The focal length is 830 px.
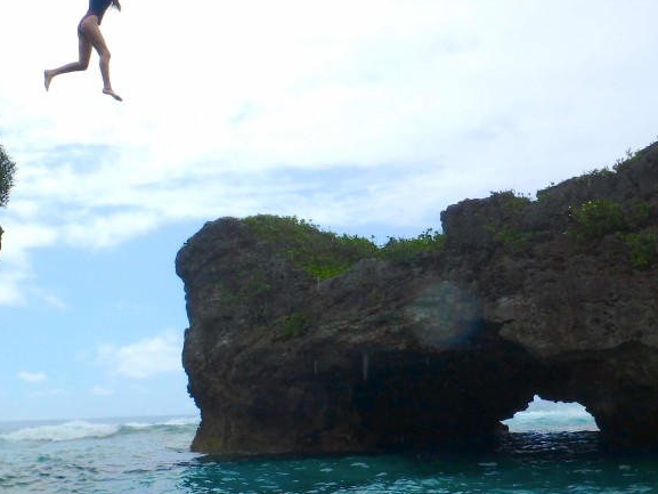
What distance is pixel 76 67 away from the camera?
34.4 ft

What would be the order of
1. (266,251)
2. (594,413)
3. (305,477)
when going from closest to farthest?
(305,477), (594,413), (266,251)

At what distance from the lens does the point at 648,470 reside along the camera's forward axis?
14869 mm

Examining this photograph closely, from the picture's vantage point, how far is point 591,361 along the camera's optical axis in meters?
17.8

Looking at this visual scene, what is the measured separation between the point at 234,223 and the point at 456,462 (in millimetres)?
10144

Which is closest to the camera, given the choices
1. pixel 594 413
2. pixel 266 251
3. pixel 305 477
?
pixel 305 477

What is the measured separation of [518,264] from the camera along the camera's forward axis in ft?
61.0

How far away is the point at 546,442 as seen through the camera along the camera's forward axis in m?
24.5

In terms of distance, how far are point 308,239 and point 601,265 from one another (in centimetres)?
934

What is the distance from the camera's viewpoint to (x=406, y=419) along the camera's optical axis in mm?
23775

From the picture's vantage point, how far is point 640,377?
17.3 metres

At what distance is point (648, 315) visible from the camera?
1680cm

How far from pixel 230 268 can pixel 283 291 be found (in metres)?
2.05

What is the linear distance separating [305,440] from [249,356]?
9.45ft

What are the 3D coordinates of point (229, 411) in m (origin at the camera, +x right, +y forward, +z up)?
(-2.86, 23.75, -4.71)

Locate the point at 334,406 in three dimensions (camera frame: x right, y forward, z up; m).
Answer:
(0.13, 22.54, -4.30)

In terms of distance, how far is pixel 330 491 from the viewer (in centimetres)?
1450

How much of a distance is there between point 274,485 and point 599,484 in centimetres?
573

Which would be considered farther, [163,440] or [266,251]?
[163,440]

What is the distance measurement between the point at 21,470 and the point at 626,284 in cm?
1564

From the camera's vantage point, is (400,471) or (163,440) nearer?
(400,471)

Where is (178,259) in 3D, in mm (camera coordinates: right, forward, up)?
(-4692, 25658, -392)

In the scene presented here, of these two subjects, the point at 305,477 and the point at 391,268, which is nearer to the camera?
the point at 305,477
